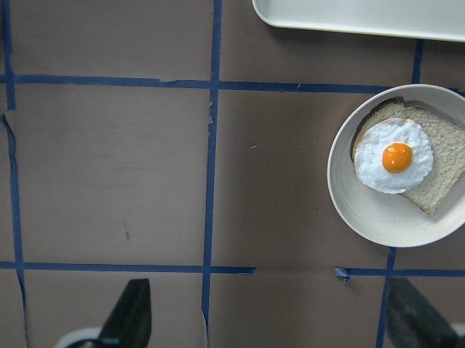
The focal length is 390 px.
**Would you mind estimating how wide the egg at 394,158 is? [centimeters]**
Around 9.4 centimeters.

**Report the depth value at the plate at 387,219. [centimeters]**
Around 49.3 centimeters.

